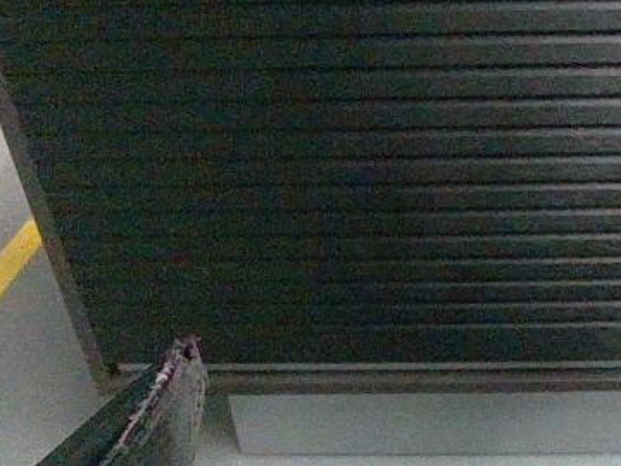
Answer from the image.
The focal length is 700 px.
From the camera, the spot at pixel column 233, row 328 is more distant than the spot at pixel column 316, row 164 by 101 millimetres.
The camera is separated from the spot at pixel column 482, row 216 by 514 millimetres.
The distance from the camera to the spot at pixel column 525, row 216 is 508 millimetres.
